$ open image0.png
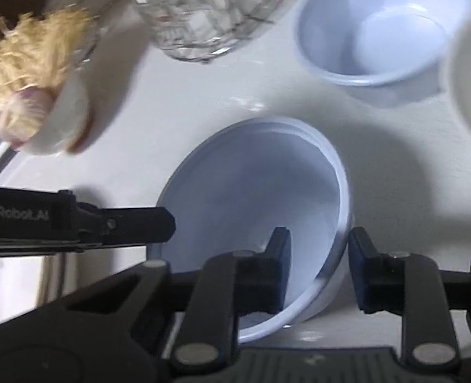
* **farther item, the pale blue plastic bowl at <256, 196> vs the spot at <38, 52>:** The spot at <38, 52>.
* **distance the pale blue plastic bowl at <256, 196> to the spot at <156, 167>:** 6.0 inches.
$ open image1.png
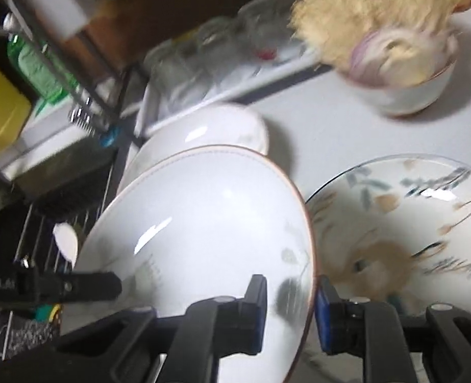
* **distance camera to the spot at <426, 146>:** 12.2 inches.
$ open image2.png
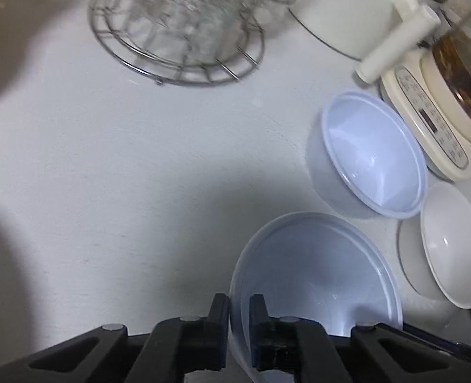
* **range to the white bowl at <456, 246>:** 12.2 inches.
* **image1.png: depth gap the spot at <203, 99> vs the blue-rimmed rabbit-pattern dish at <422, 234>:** 9.9 inches.
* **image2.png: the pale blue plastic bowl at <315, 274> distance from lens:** 8.1 inches.
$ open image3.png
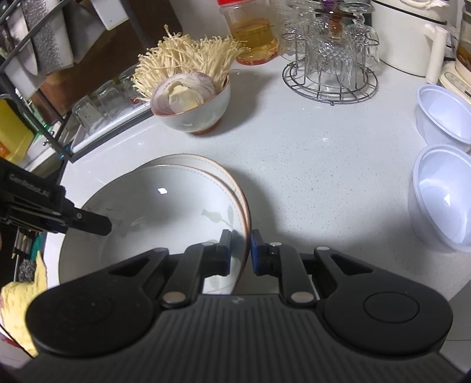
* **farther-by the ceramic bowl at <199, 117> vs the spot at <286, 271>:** 7.3 inches.
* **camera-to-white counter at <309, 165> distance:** 9.4 inches.
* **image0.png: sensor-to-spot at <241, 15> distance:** 13.3 inches.
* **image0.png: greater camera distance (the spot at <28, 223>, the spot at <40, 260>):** The spot at <40, 260>.
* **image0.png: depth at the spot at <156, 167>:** 13.4 inches.
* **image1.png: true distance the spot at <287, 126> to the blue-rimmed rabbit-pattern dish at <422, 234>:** 7.9 inches.
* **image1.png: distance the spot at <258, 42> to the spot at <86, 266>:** 13.9 inches.
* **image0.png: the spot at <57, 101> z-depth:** 14.7 inches.
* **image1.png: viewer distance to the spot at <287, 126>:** 16.0 inches.
